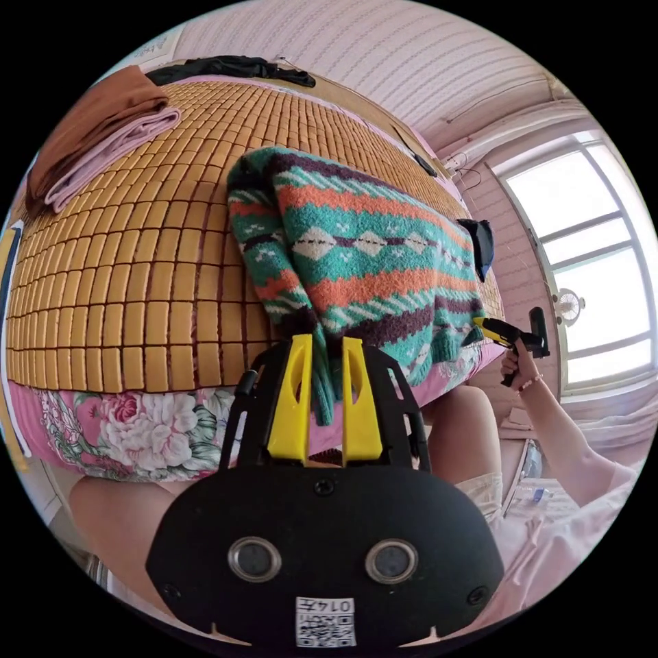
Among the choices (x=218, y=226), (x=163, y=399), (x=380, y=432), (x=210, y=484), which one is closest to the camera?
(x=210, y=484)

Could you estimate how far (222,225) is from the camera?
0.18 m

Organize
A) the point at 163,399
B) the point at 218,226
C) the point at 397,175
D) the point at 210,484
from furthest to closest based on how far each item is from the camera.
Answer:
the point at 397,175 > the point at 218,226 > the point at 163,399 > the point at 210,484

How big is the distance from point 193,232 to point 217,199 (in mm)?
60

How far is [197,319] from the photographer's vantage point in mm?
164

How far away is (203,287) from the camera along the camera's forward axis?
0.17 meters

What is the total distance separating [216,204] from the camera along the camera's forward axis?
0.18 metres

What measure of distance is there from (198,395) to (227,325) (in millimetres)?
76

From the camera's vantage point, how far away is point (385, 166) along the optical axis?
452mm

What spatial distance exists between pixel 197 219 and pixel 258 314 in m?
0.14

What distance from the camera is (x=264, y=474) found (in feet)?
0.16

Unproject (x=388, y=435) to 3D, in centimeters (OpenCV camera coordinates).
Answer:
(2.2, 3.8, 6.6)

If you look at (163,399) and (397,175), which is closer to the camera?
(163,399)

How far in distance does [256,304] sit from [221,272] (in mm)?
53

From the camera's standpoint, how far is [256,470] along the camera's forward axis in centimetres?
4.9

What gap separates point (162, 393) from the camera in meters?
0.13

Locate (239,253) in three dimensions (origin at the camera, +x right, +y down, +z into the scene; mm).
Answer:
(-107, -97, 196)

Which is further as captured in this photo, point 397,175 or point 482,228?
point 482,228

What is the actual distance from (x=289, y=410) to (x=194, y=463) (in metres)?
0.17

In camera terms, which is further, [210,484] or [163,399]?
[163,399]

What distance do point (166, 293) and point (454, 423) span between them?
1.948ft

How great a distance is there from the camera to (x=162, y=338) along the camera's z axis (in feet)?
0.46

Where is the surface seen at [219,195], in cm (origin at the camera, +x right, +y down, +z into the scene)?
(-14.6, -18.3, 18.5)
